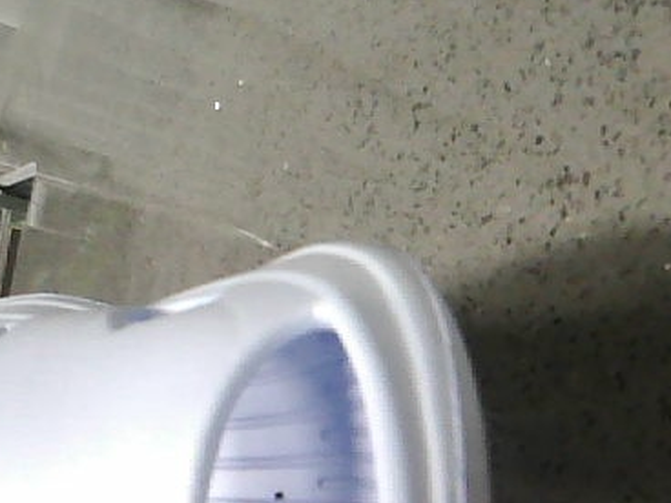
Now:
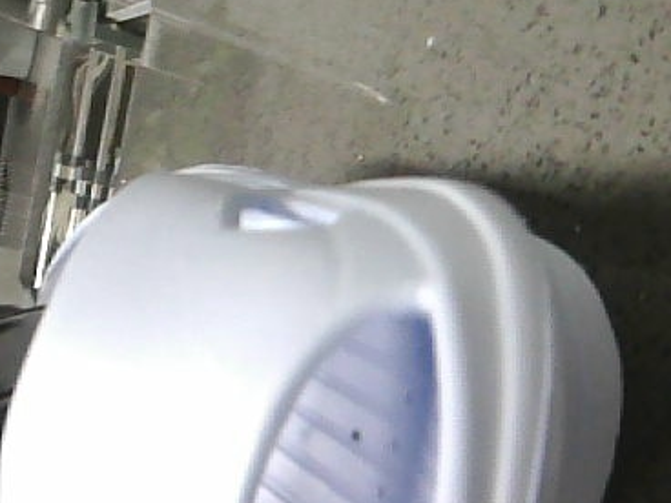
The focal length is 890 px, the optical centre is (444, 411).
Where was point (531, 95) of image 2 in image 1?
[368, 197]
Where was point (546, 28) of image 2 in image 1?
[375, 143]
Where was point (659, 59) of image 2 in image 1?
[459, 155]
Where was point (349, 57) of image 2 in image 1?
[218, 188]
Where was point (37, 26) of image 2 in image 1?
out of view
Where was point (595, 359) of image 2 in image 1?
hidden
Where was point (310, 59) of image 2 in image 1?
[184, 194]
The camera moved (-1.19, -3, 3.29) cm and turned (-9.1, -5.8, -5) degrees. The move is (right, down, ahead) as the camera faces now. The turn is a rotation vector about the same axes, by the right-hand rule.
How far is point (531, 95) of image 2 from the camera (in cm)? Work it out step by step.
In image 1: (368, 197)
Lens distortion: small
Without the rotation = (368, 197) rotated by (9.1, 5.8, 5) degrees = (483, 39)
Shift in y = 39 - 95 = -56 px
Pixels from centre = 39 - 411 = -372 px
Depth = (focal length × move down - pixels from centre × move ahead) / shift = (890 × (-3) - (-372) × 3.29) / (-56) = (-2670 - (-1223.88)) / (-56) = -1446.12 / (-56) = 25.8 cm
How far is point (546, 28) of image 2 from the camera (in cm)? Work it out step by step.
In image 1: (375, 143)
Lens distortion: small
Without the rotation = (375, 143) rotated by (9.1, 5.8, 5) degrees = (495, -21)
Shift in x = 495 - 546 = -51 px
Pixels from centre = 495 - 444 = 51 px
Depth = (focal length × move right - pixels from centre × move ahead) / shift = (890 × (-1.19) - 51 × 3.29) / (-51) = (-1059.1 - 167.79) / (-51) = -1226.89 / (-51) = 24.1 cm
